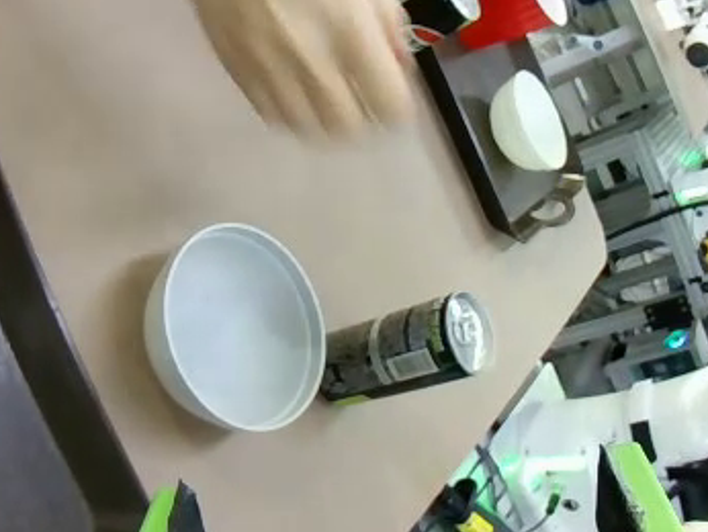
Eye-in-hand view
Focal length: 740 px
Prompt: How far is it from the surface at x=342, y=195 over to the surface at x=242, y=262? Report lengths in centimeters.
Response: 16.0

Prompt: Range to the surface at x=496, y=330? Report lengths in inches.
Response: 27.1

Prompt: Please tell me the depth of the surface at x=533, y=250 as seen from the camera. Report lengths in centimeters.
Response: 79.7

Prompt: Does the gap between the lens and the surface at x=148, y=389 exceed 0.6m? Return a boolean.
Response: false

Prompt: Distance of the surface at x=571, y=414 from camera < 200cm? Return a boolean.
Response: true

